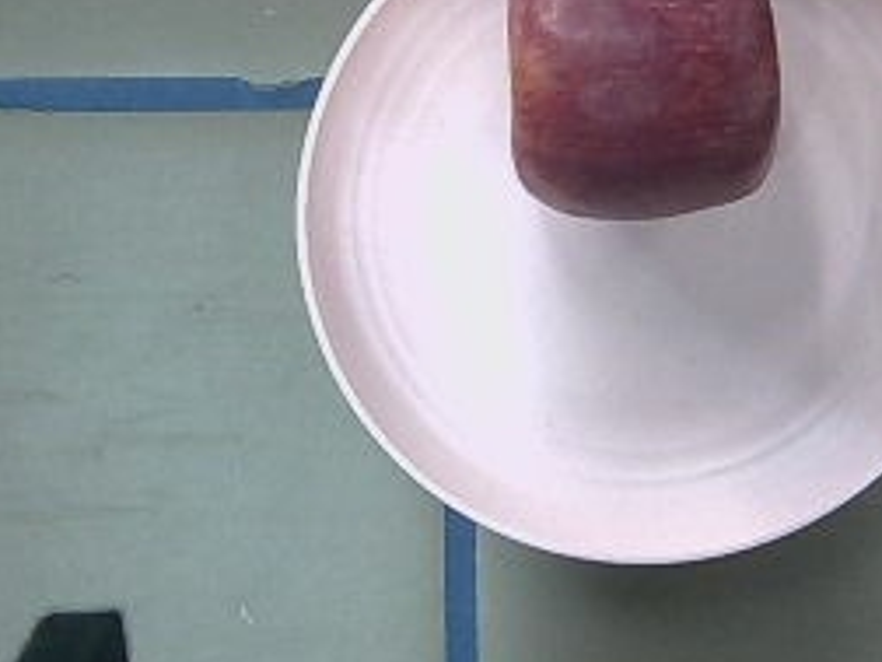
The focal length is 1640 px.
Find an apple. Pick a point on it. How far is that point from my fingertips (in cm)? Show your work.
Where the fingertips would meet: pixel (618, 651), depth: about 15.9 cm
Apple: pixel (645, 71), depth: about 39.7 cm
Forward = object depth - fingertip depth = 39.7 - 15.9 = 23.8 cm
Right of the fingertips: about 2.4 cm
Down from the fingertips: about -8.3 cm
Total distance = sqrt(forward^2 + right^2 + down^2) = sqrt(23.8^2 + 2.4^2 + (-8.3)^2) = 25.3 cm
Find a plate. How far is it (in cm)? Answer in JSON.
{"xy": [649, 404], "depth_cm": 48.7}
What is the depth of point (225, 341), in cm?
49.3
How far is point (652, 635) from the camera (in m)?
0.506
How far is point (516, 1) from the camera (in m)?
0.416
